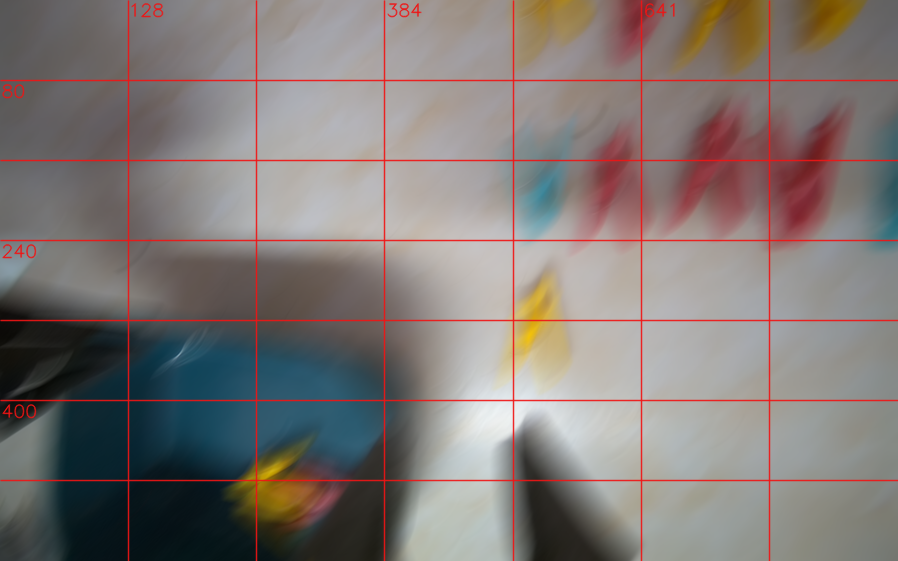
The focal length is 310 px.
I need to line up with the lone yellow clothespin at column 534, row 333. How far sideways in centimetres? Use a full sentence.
To line the gripper up with the lone yellow clothespin at column 534, row 333, it needs to move 5 cm to the right.
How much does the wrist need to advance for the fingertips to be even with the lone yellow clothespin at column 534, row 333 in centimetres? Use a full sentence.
Moving straight along its axis, the tool tip reaches the level of the lone yellow clothespin at column 534, row 333 after 9 cm.
